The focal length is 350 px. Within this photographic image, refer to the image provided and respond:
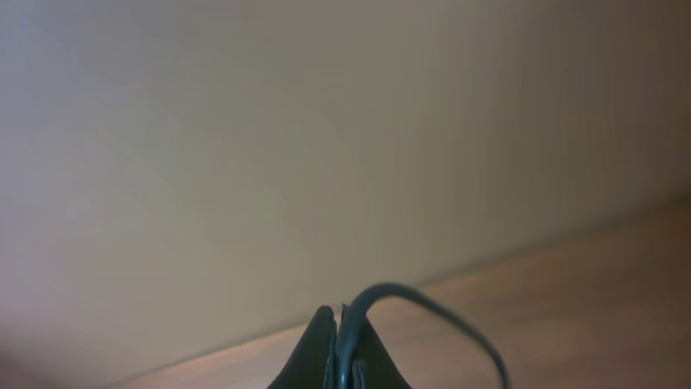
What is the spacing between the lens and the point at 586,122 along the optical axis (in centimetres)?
48.9

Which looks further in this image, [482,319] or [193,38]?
[482,319]

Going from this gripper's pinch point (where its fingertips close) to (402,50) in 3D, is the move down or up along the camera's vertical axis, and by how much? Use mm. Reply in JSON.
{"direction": "up", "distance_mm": 217}

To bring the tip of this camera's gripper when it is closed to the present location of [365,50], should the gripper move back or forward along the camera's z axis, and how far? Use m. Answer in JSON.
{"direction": "forward", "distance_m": 0.352}

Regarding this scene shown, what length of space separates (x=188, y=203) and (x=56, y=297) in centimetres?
43.2

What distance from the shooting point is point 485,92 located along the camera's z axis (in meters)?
0.472

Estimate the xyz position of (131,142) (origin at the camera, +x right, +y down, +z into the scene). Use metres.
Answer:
(-0.323, -0.079, 0.533)

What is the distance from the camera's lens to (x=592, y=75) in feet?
1.481

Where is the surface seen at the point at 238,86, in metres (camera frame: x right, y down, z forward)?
(-0.143, -0.146, 0.481)

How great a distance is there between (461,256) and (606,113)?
1.033 ft

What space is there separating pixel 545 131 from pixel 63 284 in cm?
94.2

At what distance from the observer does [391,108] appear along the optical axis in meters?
0.490

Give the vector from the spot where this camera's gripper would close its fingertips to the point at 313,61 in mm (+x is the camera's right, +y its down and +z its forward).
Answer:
(-37, -208, 363)

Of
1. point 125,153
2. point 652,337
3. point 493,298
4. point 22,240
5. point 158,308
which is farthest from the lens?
point 158,308

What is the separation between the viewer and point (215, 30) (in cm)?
43.9

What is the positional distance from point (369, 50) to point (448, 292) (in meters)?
0.443

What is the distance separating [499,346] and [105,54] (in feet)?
2.283

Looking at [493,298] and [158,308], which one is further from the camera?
[158,308]

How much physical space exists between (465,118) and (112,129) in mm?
520

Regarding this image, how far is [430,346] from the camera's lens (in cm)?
58.3

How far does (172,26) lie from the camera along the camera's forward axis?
438mm

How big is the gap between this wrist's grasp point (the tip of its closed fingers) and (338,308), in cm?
67.6

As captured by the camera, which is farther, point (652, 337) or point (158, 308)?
point (158, 308)

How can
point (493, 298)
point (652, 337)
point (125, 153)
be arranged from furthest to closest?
point (493, 298)
point (125, 153)
point (652, 337)

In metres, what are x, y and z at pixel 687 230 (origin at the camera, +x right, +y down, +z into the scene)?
(0.515, 0.056, 0.518)

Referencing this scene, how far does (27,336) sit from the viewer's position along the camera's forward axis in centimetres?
82.3

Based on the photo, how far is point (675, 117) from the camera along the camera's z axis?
48.0cm
